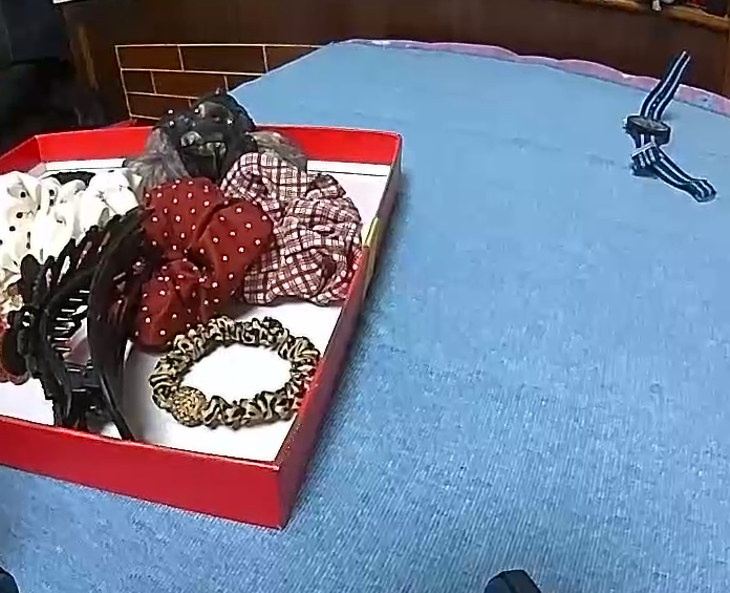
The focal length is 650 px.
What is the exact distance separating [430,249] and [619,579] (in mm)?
198

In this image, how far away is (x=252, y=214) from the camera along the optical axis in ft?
0.842

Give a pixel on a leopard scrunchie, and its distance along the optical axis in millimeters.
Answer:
(235, 369), 242 millimeters

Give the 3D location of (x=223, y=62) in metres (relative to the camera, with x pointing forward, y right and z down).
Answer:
(1.064, -0.231, -0.417)

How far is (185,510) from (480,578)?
0.095 metres

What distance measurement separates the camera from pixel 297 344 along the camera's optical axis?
0.244m

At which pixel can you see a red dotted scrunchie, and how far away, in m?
(204, 251), 0.246 m

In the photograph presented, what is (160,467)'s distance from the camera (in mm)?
179

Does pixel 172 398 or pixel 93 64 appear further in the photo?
pixel 93 64

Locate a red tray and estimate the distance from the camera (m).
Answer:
(93, 456), 0.182 m

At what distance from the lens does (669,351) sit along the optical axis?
263 millimetres

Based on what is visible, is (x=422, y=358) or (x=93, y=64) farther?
(x=93, y=64)

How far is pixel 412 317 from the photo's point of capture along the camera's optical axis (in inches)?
11.00

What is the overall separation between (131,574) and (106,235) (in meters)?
0.134

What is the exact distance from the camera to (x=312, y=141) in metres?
0.394

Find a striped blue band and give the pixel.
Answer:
[664, 134]

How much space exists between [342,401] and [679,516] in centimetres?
12.8

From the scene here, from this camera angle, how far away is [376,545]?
0.595 ft

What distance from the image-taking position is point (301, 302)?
27.9 centimetres

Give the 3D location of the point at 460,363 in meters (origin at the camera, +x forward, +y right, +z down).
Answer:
(0.254, 0.038, 0.026)

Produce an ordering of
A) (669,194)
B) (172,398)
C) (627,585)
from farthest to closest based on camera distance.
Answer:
(669,194), (172,398), (627,585)
